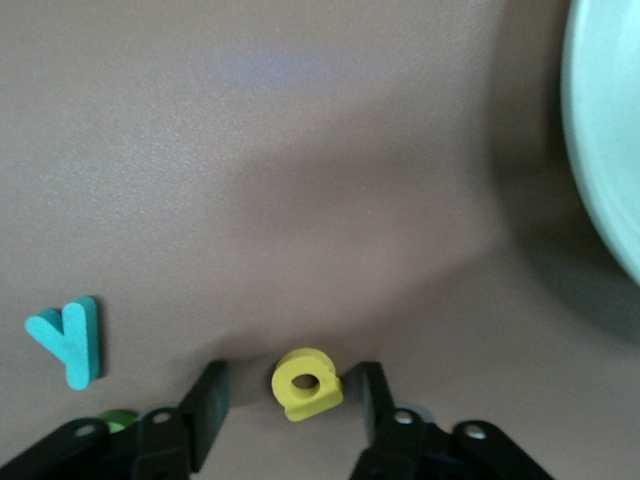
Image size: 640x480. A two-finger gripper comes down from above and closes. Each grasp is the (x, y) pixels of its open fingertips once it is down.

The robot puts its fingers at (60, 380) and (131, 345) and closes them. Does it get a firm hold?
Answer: Yes

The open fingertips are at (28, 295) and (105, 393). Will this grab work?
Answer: Yes

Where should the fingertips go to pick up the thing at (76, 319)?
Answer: [[22, 366], [136, 284]]

